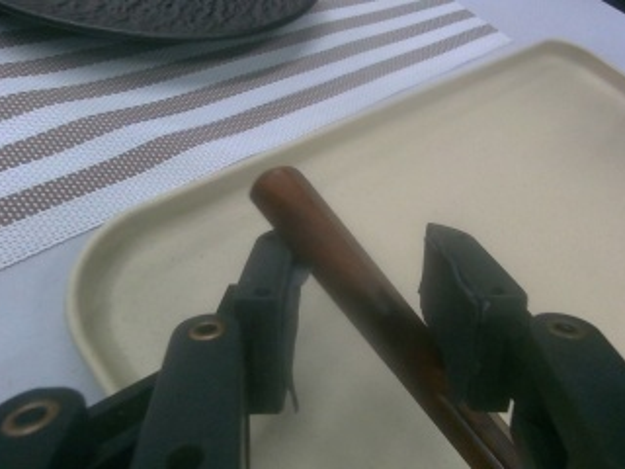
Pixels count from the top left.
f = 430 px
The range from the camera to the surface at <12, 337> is 117 mm.
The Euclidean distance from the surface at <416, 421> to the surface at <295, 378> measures 39 mm.
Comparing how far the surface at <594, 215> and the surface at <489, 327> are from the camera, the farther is the surface at <594, 215>.
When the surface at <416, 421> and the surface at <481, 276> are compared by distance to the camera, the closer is the surface at <481, 276>.
